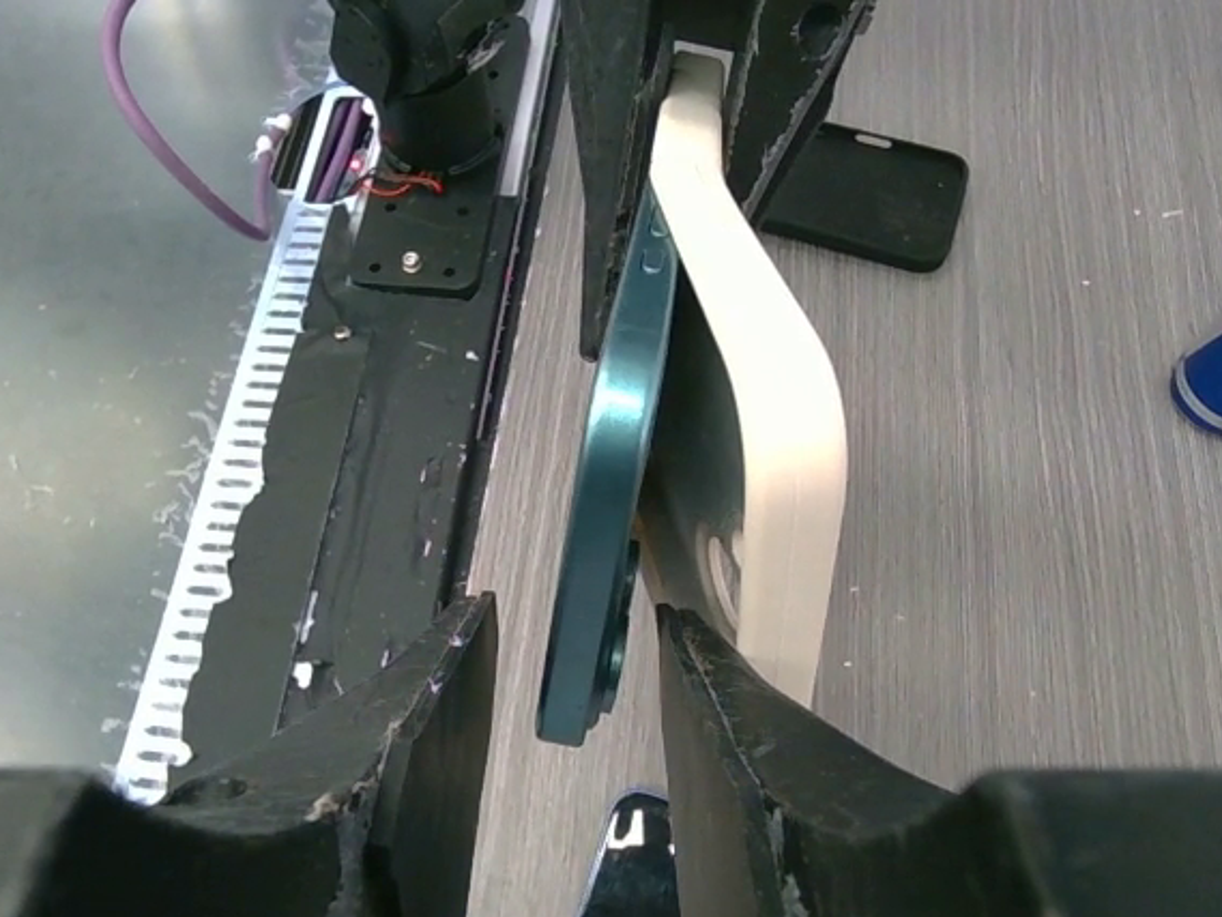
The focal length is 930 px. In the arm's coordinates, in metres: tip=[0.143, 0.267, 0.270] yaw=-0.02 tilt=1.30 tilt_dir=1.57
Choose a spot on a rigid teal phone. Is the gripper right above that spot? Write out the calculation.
Rigid teal phone: at (617, 505)
Spot straight below the gripper: (574, 623)
Offset right in the image ≈ 0.007 m
Offset up in the image ≈ 0.003 m
Image right, in the arm's axes = (cos(yaw), sin(yaw)) = (cos(-0.02), sin(-0.02)) = (1.000, -0.020)
Image up, in the arm's axes = (-sin(yaw), cos(yaw)) = (0.020, 1.000)
Move = offset right × image right + offset up × image up = 0.007 × (1.000, -0.020) + 0.003 × (0.020, 1.000) = (0.007, 0.003) m
Goal = tip + move = (0.143, 0.267) + (0.007, 0.003) = (0.150, 0.270) m
Length of the move = √(0.007² + 0.003²) = 0.008 m
Lined up (within 0.02 m)? 0.008 < 0.02, so yes
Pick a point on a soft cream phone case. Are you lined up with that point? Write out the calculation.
Soft cream phone case: at (763, 409)
Spot straight below the gripper: (574, 623)
Offset right in the image ≈ 0.026 m
Offset up in the image ≈ 0.015 m
Image right, in the arm's axes = (cos(yaw), sin(yaw)) = (cos(-0.02), sin(-0.02)) = (1.000, -0.020)
Image up, in the arm's axes = (-sin(yaw), cos(yaw)) = (0.020, 1.000)
Move = offset right × image right + offset up × image up = 0.026 × (1.000, -0.020) + 0.015 × (0.020, 1.000) = (0.026, 0.014) m
Goal = tip + move = (0.143, 0.267) + (0.026, 0.014) = (0.169, 0.281) m
Length of the move = √(0.026² + 0.014²) = 0.030 m
Lined up (within 0.02 m)? 0.030 ≥ 0.02, so no
